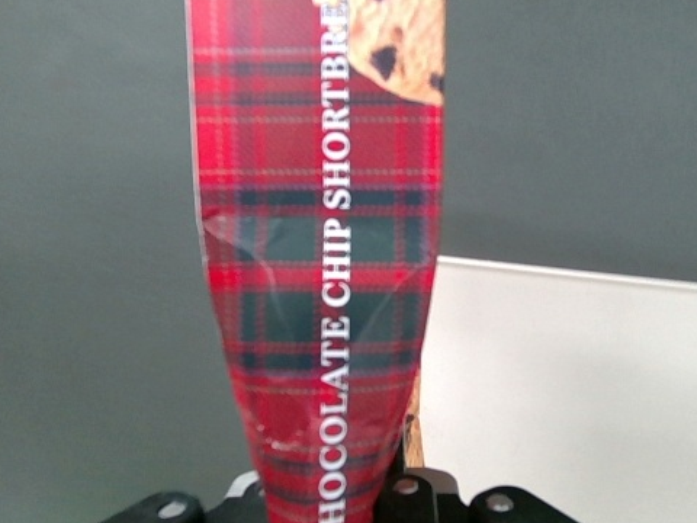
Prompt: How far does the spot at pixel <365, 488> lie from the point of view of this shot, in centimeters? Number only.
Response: 8.5

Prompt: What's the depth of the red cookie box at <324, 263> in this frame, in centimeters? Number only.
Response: 7.6

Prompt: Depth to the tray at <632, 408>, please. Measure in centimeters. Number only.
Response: 40.9

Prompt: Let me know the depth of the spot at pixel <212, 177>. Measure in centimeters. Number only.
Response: 7.6

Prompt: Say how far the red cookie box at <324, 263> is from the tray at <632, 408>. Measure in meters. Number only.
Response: 0.412

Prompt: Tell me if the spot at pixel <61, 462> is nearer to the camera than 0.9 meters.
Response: Yep

